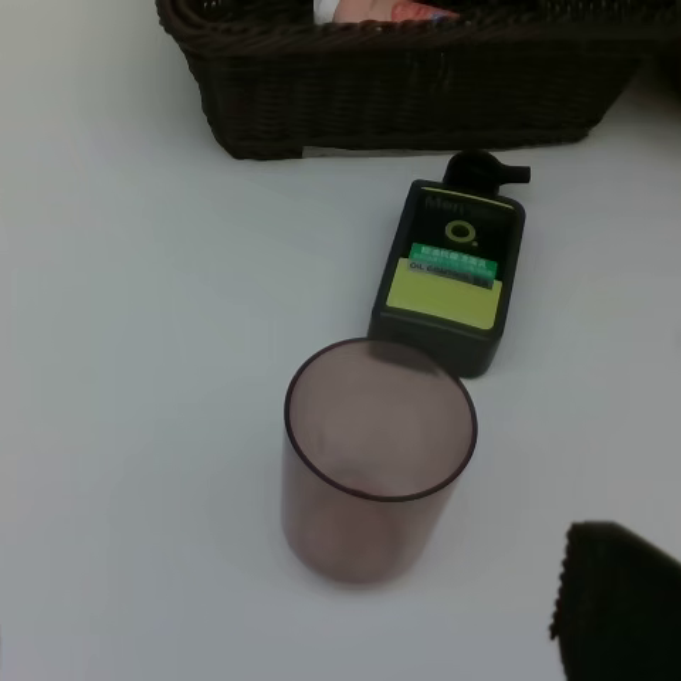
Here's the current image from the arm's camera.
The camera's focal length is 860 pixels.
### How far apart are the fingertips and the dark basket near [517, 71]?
43.0 cm

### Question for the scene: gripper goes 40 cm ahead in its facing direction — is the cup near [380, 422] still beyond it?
no

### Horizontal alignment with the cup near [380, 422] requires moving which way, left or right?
right

